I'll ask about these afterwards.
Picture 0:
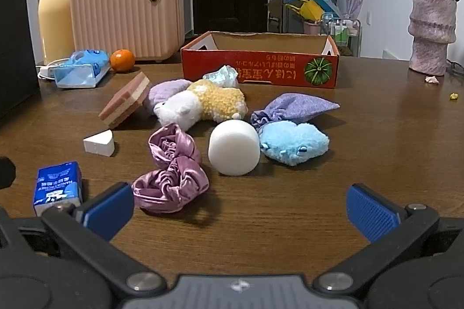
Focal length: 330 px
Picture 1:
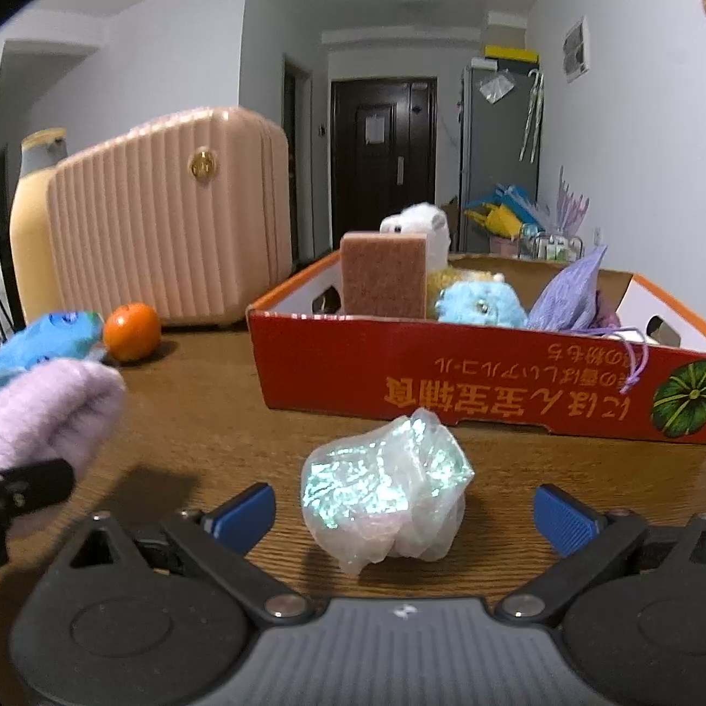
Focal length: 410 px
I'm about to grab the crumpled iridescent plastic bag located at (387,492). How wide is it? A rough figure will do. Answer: Around 6 cm across.
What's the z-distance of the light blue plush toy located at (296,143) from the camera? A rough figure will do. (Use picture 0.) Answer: About 39 cm from the camera.
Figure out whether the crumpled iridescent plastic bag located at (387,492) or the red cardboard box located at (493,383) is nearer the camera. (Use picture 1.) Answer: The crumpled iridescent plastic bag, by the look of it.
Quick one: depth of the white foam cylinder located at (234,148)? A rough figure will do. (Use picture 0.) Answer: 36 cm.
